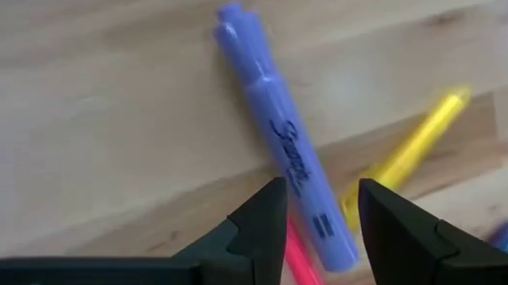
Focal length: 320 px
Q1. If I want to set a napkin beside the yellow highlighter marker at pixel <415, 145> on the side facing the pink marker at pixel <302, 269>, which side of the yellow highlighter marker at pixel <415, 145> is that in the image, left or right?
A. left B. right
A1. A. left

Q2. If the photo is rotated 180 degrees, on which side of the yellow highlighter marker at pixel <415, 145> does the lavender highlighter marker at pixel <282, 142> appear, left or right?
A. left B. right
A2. B. right

